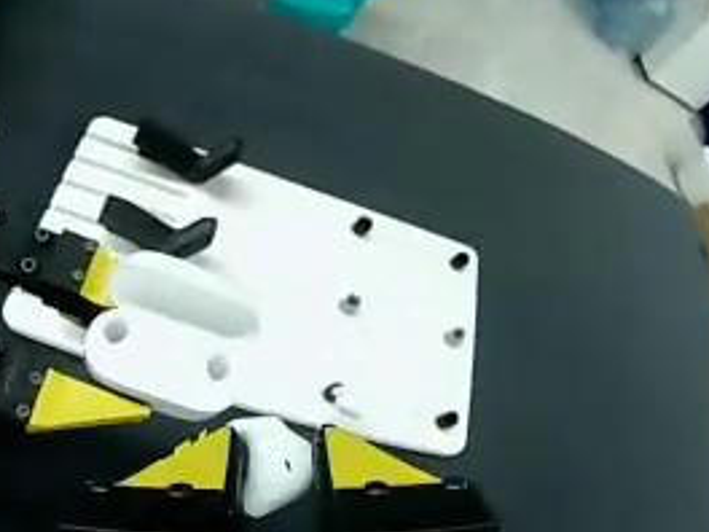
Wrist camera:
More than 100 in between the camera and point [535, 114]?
no
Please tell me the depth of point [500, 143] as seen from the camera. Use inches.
20.5 in
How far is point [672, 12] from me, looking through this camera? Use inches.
87.8 in
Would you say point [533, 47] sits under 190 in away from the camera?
yes
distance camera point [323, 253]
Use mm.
380 mm
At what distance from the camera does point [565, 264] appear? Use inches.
19.2 in
